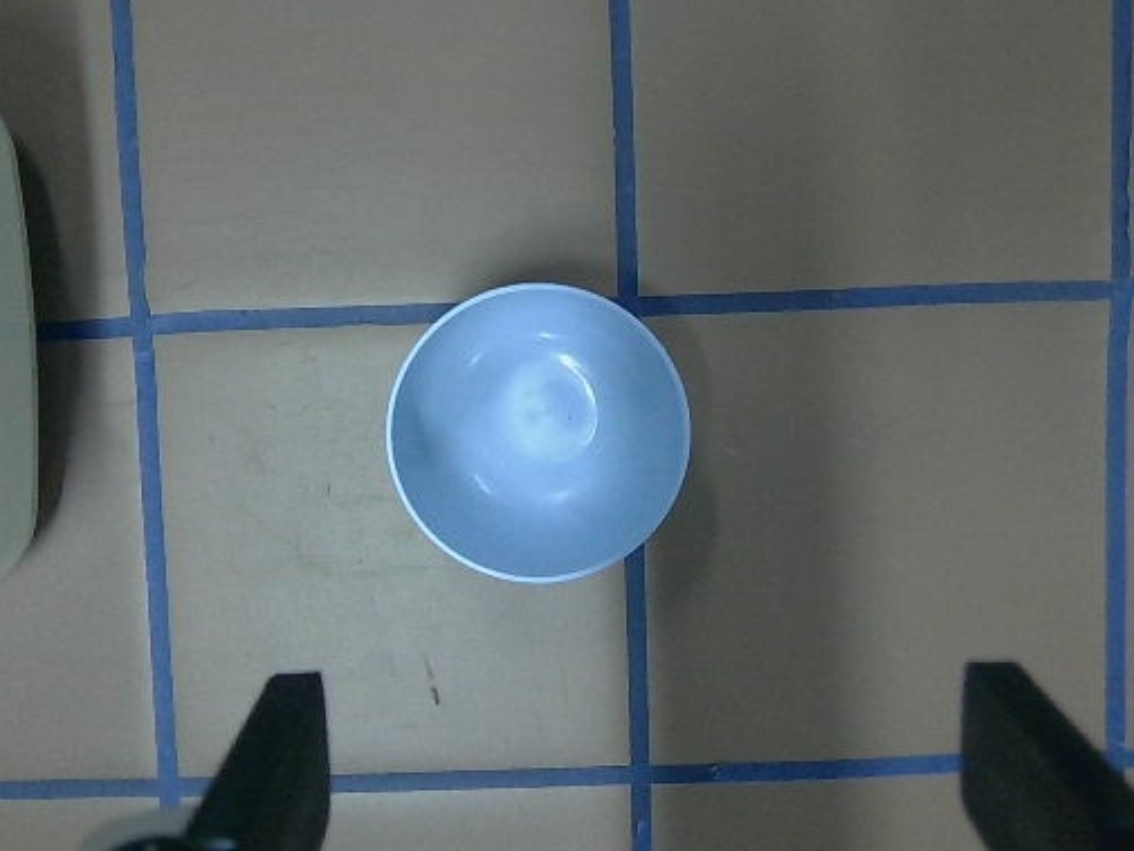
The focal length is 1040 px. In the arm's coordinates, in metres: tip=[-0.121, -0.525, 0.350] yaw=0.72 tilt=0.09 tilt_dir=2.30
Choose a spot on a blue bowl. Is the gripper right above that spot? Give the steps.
Blue bowl: pixel (537, 423)
Spot straight below the gripper: (588, 414)
Gap right in the image ≈ -0.025 m
Gap up in the image ≈ -0.004 m
Image right, in the arm's axes = (cos(yaw), sin(yaw)) = (cos(0.72), sin(0.72)) = (0.752, 0.659)
Image up, in the arm's axes = (-sin(yaw), cos(yaw)) = (-0.659, 0.752)
Move = gap right × image right + gap up × image up = -0.025 × (0.752, 0.659) + (-0.004) × (-0.659, 0.752) = (-0.016, -0.019) m
Target = tip + move = (-0.121, -0.525) + (-0.016, -0.019) = (-0.137, -0.544) m
Distance to move = √((-0.016)² + (-0.019)²) = 0.025 m
Lined up (within 0.02 m)? 0.025 ≥ 0.02, so no
